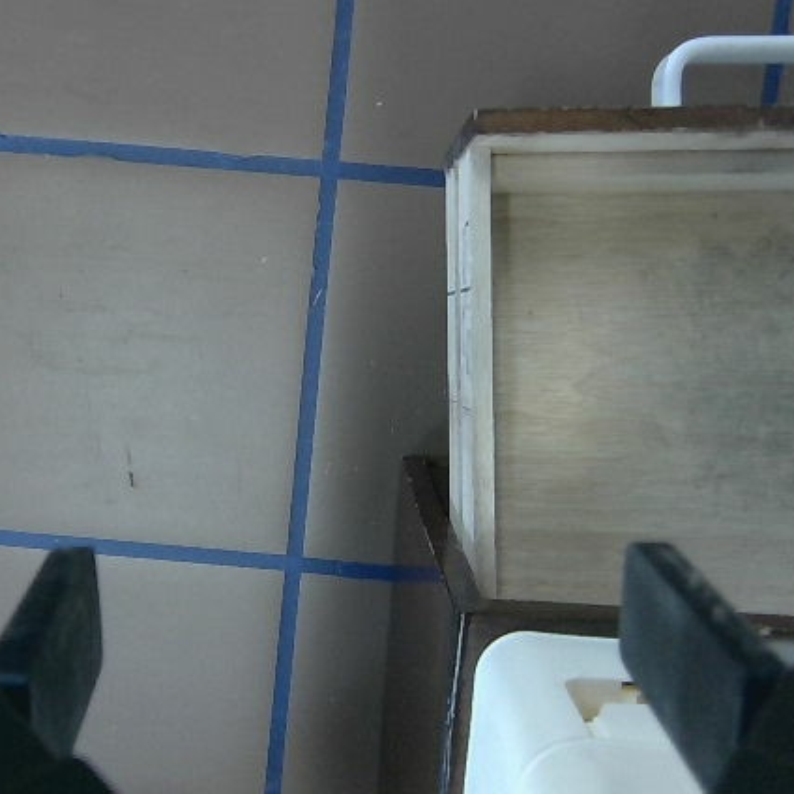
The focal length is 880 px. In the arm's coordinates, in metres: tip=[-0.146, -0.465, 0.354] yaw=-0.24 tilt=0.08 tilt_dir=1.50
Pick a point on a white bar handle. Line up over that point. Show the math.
White bar handle: pixel (714, 49)
Going straight down, the gripper lands at: (340, 332)
Offset right in the image: about 0.150 m
Offset up in the image: about 0.127 m
Image right, in the arm's axes = (cos(yaw), sin(yaw)) = (cos(-0.24), sin(-0.24)) = (0.971, -0.238)
Image up, in the arm's axes = (-sin(yaw), cos(yaw)) = (0.238, 0.971)
Move = offset right * image right + offset up * image up = 0.150 * (0.971, -0.238) + 0.127 * (0.238, 0.971) = (0.176, 0.088) m
Target = tip + move = (-0.146, -0.465) + (0.176, 0.088) = (0.030, -0.377) m
Length of the move = sqrt(0.176^2 + 0.088^2) = 0.197 m
Lined up before moving (within 0.02 m)? 0.197 >= 0.02, so no
